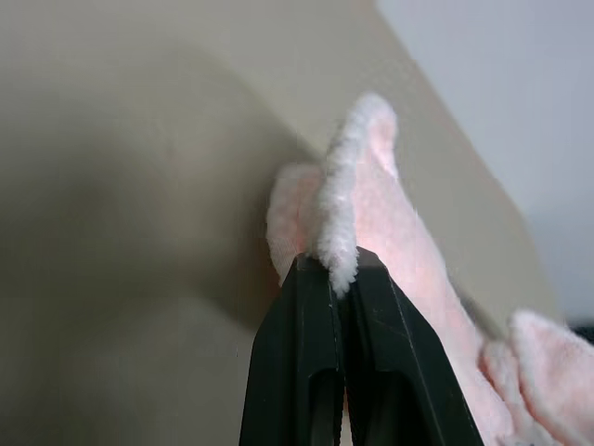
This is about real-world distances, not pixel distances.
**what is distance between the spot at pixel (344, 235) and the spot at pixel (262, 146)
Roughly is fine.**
10 cm

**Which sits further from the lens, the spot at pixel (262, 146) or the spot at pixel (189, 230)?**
The spot at pixel (262, 146)

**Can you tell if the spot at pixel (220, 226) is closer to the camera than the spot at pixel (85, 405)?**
No

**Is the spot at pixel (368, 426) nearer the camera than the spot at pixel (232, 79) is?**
Yes

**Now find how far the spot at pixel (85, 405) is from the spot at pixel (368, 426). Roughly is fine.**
6 cm

